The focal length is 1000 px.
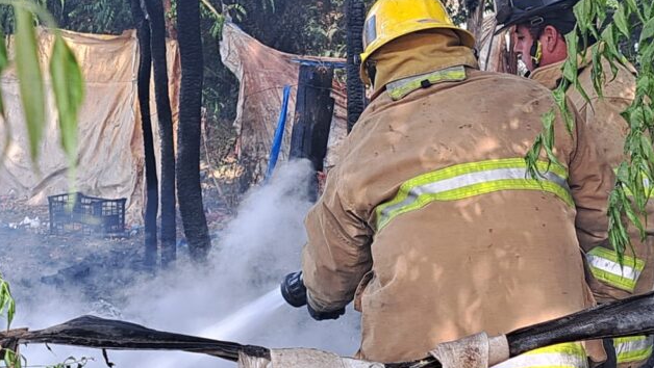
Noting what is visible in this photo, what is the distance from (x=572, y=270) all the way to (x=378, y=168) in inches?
23.1

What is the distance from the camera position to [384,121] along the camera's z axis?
9.13ft

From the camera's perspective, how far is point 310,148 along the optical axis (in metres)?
7.01

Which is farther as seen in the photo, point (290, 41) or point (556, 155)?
point (290, 41)

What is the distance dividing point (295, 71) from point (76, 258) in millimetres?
2003

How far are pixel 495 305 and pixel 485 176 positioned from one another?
0.34 m

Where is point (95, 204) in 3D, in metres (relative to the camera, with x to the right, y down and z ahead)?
(-1.66, 0.15, 7.12)

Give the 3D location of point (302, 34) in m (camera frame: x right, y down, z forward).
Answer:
(-0.17, -1.03, 6.88)

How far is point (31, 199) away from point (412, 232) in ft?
16.7

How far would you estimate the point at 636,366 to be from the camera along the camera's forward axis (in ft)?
9.81

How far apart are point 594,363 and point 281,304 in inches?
145

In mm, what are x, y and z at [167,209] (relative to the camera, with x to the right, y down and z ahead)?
(-1090, 174, 6794)

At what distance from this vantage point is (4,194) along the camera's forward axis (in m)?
7.22

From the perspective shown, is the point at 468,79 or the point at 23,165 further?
the point at 23,165

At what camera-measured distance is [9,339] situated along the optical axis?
6.77 feet

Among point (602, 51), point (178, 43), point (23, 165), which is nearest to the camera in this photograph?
point (602, 51)

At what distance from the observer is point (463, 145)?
2647mm

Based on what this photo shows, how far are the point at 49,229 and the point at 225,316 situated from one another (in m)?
1.53

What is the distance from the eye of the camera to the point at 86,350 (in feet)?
22.2

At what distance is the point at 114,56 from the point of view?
6.69m

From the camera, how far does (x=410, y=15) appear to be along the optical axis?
2845 mm

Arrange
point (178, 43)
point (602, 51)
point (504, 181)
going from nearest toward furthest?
1. point (602, 51)
2. point (504, 181)
3. point (178, 43)

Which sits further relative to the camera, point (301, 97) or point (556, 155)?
point (301, 97)
